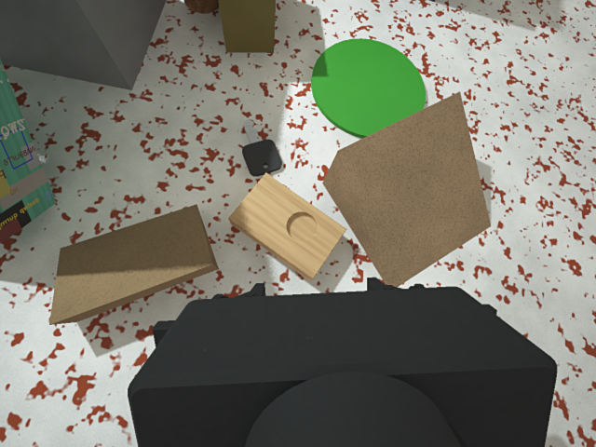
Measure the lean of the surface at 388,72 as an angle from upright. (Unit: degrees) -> Around 90 deg.
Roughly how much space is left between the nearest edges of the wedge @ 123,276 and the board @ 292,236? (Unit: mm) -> Around 17 millimeters.
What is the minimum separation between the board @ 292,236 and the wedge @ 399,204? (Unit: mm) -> Around 8 millimeters.
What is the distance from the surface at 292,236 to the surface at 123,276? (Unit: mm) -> Around 104 millimeters.
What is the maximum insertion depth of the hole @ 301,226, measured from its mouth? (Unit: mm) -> Around 3 millimeters.
